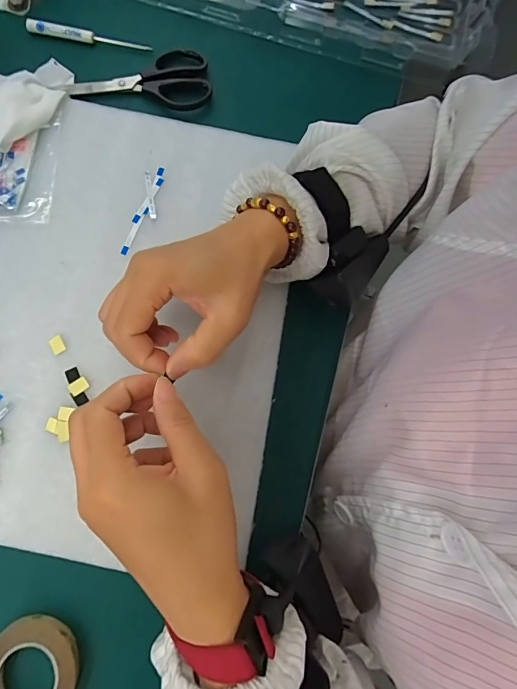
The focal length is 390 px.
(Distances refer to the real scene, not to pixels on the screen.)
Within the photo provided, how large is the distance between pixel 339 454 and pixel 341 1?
0.475 m

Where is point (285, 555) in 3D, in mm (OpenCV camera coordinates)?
(14, 136, 286)

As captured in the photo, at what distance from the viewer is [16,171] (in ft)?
1.024

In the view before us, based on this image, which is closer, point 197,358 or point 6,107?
point 197,358

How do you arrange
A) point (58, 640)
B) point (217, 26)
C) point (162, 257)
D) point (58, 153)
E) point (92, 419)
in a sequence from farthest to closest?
point (217, 26)
point (58, 153)
point (58, 640)
point (162, 257)
point (92, 419)

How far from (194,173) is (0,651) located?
0.386m

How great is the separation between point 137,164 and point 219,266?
16.9 centimetres

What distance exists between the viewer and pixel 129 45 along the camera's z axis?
35.9cm

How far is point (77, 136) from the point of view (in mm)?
329

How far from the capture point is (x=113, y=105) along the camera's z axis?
1.129 ft

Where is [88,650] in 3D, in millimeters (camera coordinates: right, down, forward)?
(-122, 210, 290)

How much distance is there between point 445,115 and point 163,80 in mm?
257

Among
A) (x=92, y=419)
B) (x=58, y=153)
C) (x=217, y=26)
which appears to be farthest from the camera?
(x=217, y=26)

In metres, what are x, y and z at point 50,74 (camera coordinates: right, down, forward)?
(-0.212, -0.276, 0.344)

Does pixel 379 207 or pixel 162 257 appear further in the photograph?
pixel 379 207

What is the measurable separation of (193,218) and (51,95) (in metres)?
0.182

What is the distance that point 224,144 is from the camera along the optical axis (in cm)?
35.1

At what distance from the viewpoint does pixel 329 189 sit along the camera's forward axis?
0.972 feet

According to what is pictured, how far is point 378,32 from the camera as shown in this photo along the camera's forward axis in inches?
16.12

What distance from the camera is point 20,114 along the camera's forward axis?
1.003 ft

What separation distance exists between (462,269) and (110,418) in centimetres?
24.2

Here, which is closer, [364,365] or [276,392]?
[276,392]

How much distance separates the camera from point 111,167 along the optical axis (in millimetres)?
333
